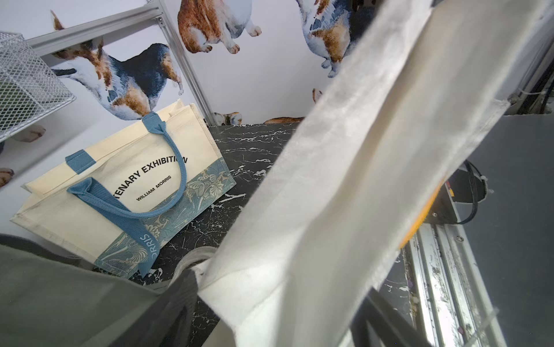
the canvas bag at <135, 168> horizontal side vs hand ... left
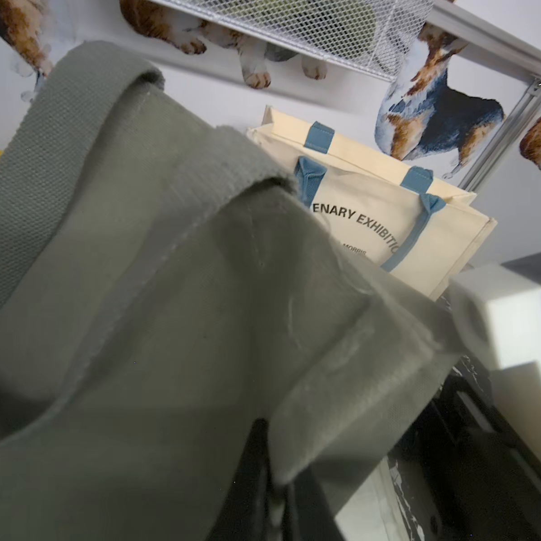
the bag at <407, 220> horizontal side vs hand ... right
